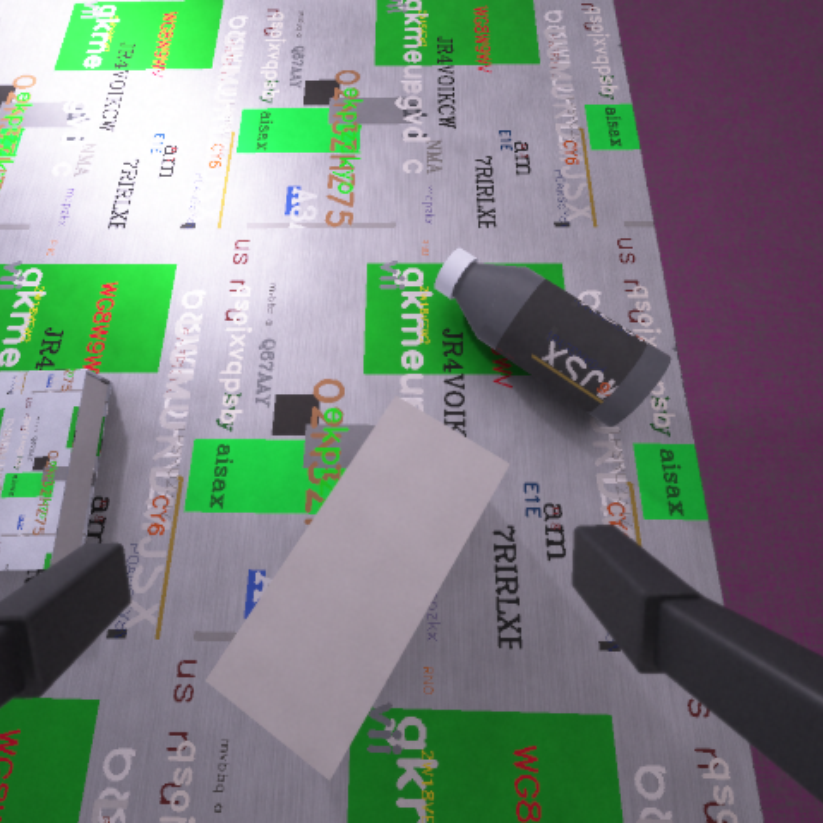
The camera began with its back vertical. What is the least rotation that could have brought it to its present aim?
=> 74°
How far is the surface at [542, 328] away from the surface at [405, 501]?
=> 5.3 inches
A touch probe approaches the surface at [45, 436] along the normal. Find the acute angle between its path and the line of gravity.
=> 0°
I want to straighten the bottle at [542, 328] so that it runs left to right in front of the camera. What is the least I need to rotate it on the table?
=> 38°
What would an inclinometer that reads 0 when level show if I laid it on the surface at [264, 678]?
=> 0°
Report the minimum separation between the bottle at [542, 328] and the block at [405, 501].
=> 2.9 inches
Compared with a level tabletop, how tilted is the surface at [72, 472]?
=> 88°
